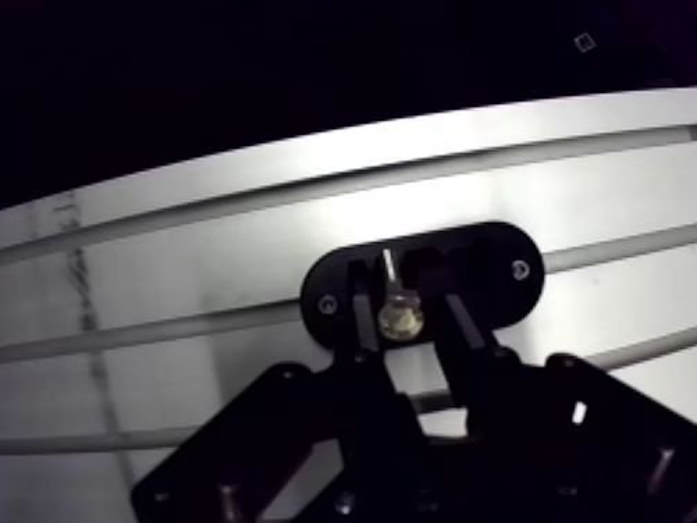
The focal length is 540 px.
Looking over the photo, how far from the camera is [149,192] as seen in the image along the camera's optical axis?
231 millimetres

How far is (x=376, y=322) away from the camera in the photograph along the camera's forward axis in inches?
7.82

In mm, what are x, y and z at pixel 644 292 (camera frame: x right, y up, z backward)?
(140, -14, -224)

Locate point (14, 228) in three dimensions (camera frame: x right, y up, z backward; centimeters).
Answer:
(-16.8, 1.7, -23.2)

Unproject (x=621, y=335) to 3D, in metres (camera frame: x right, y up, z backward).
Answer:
(0.127, -0.034, -0.223)

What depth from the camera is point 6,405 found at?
0.23 m

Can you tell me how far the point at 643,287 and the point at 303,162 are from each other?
0.17m

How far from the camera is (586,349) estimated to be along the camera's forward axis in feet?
0.73

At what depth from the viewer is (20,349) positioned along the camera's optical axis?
234 mm

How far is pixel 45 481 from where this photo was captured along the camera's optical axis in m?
0.23

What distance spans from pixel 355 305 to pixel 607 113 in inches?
6.32

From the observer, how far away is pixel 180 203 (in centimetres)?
23.1

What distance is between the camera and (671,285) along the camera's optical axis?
22.4cm

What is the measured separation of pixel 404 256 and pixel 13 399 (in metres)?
0.21

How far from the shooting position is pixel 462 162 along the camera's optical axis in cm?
23.6

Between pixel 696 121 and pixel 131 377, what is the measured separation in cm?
30.8

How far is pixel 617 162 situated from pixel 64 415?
29.3cm

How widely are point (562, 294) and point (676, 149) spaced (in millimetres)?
99
